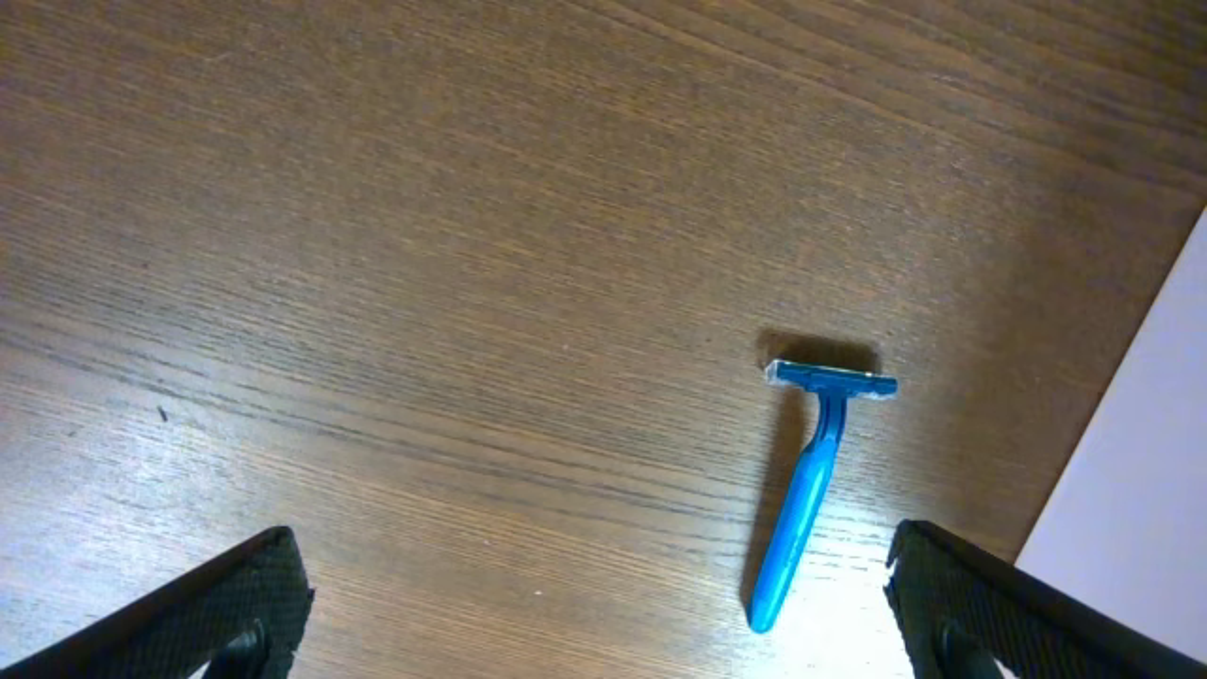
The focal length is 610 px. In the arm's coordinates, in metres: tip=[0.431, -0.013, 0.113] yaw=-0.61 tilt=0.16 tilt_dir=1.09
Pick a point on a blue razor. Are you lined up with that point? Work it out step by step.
Blue razor: pixel (832, 383)
Spot straight below the gripper: (610, 334)
Error right in the picture ≈ 0.074 m
Error up in the picture ≈ -0.013 m
Picture right, in the arm's axes = (cos(yaw), sin(yaw)) = (cos(-0.61), sin(-0.61)) = (0.820, -0.573)
Picture up, in the arm's axes = (-sin(yaw), cos(yaw)) = (0.573, 0.820)
Move = error right * picture right + error up * picture up = 0.074 * (0.820, -0.573) + (-0.013) * (0.573, 0.820) = (0.053, -0.053) m
Goal = tip + move = (0.431, -0.013) + (0.053, -0.053) = (0.484, -0.066) m
Length of the move = sqrt(0.053^2 + (-0.053)^2) = 0.075 m
Lined up (within 0.02 m)? 0.075 >= 0.02, so no
